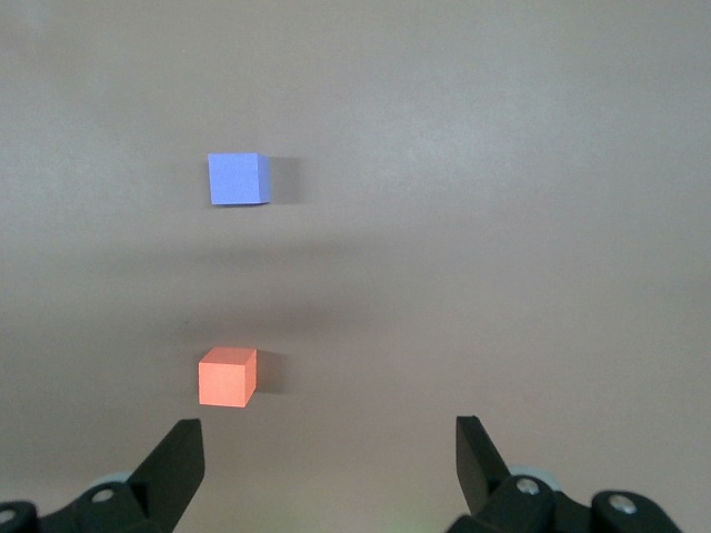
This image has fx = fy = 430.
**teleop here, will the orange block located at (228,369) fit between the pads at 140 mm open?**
Yes.

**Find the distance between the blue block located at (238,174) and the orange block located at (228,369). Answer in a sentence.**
The distance separating the blue block located at (238,174) and the orange block located at (228,369) is roughly 251 mm.

